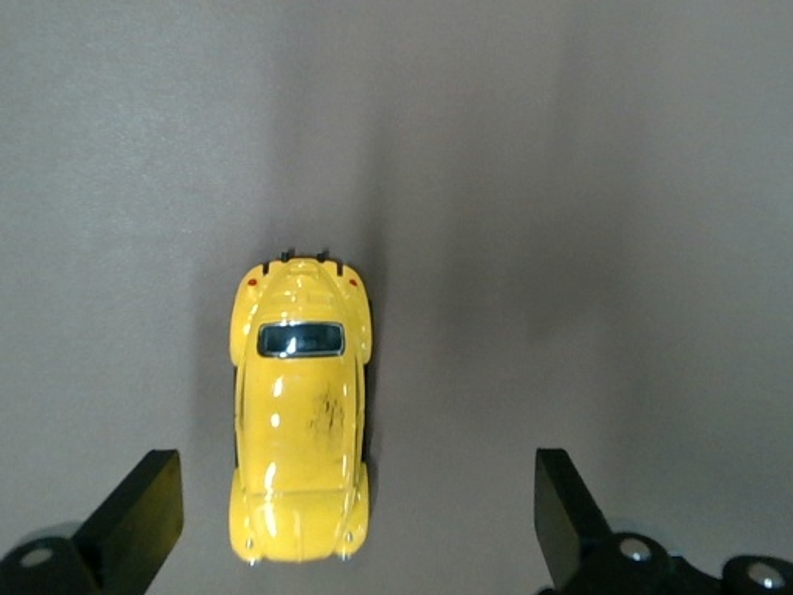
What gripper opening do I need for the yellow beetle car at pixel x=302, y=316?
about 3.9 cm
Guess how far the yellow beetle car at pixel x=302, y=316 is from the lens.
about 17.8 cm
